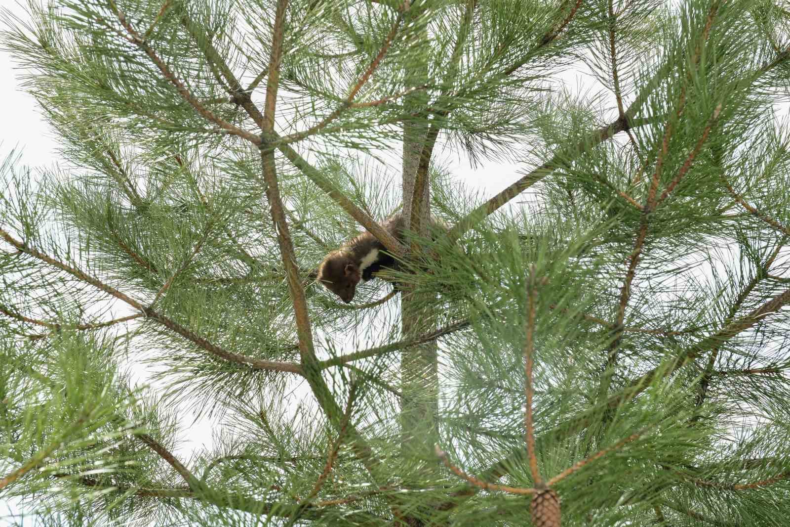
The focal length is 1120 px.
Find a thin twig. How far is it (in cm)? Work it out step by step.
Pixel: (529, 378)
Edges: (530, 266), (535, 486)
Size in the image = √((535 − 530)² + (486 − 266)²) = 220 px
True size ≈ 36.2 cm
Distance from the camera = focal length × true size ÷ size in the image = 1120 × 36.2 ÷ 220 = 184.3 cm
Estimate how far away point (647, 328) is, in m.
2.666
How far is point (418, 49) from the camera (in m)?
2.148
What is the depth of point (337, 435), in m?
2.198
